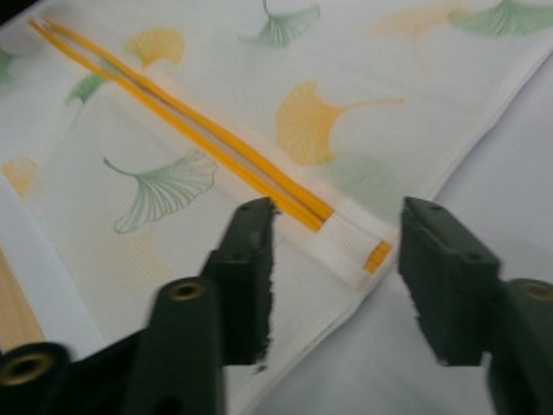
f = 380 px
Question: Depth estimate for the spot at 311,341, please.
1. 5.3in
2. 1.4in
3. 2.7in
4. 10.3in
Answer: 1.

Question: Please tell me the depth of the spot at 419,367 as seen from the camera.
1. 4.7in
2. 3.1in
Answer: 1.

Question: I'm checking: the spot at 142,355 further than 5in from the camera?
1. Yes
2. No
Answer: 2.

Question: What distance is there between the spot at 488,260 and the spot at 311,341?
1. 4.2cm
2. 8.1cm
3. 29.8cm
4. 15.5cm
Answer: 2.

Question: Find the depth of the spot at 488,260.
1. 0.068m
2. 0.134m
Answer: 1.

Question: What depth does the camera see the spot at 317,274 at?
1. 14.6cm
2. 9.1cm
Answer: 1.

